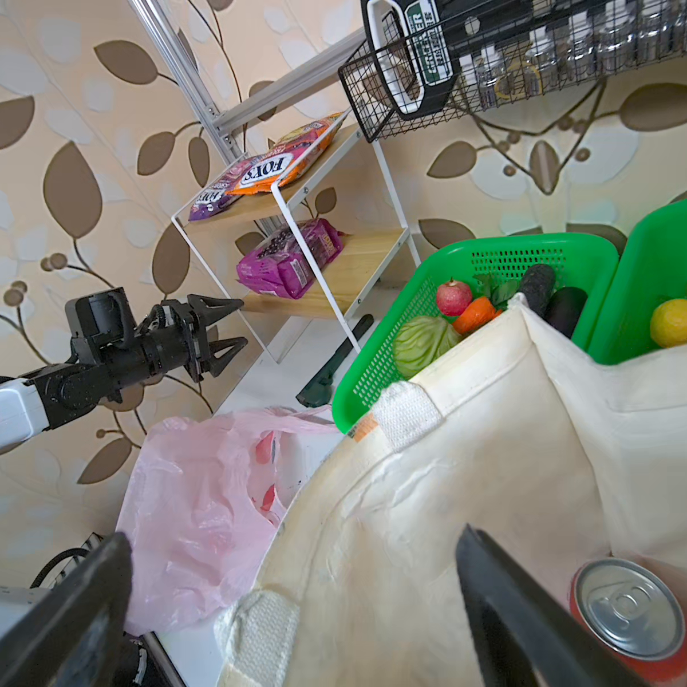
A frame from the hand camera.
Question: Suppose the picture were reflected as in a mirror. Where would the tote @ column 506, row 476 sit relative to the gripper, left or right?
Answer: left

Question: After mirroring the image horizontally, which of the two has the larger x coordinate, the tote @ column 506, row 476 or the soda can @ column 627, row 607?
Answer: the tote

Question: A scan reads the image's pixels row by row starting from the bottom. Which does it reach first, the soda can @ column 627, row 607 or the tote @ column 506, row 476?
Answer: the soda can

Question: In a coordinate system for this image where y increases upward, would the tote @ column 506, row 476 get a higher y value than the soda can @ column 627, row 607?
Answer: yes

Question: If the soda can @ column 627, row 607 were pushed to the left in the image, would it end up nearer the photo's centre?
Answer: yes

